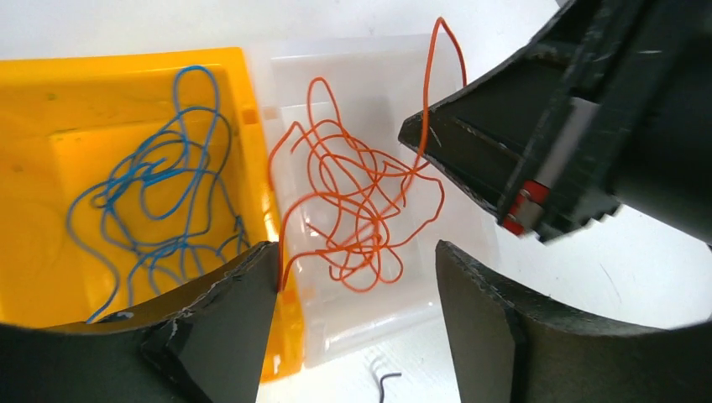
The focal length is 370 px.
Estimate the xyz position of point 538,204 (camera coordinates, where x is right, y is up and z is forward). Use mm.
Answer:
(61, 0, 124)

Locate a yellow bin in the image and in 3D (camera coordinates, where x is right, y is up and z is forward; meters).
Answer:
(34, 110), at (-0.155, 0.045, 0.170)

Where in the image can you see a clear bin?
[378,60]

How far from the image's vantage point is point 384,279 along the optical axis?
272 mm

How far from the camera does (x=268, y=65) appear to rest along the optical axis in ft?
0.58

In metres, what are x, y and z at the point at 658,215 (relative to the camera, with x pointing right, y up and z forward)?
(0.097, -0.003, 0.117)

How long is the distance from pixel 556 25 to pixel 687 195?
7.0 centimetres

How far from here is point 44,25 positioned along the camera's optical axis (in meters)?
0.21

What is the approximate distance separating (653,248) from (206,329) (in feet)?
1.47

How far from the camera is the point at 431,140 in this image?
183mm

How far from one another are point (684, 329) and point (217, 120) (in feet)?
0.79

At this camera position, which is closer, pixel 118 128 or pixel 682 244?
pixel 118 128

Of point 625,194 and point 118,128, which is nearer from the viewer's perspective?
point 625,194

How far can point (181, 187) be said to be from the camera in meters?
0.23

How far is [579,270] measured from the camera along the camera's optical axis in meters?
0.34

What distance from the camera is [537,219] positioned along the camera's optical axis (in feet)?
0.41

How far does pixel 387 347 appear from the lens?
27.2 centimetres

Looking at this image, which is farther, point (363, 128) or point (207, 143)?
point (363, 128)

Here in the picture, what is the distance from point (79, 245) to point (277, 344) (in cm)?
13.0
